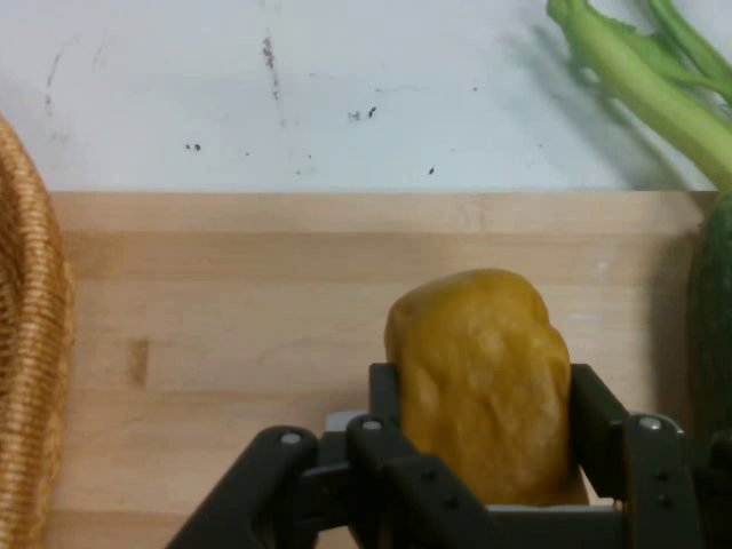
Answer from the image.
the potato at <479, 378> depth estimate (cm): 16.4
the surface at <182, 127> distance from viewpoint (cm): 35.0
camera-to-surface at <485, 103> distance (cm): 34.3
deeper object, the surface at <458, 286> vs the surface at <4, 430>: surface at <4, 430>
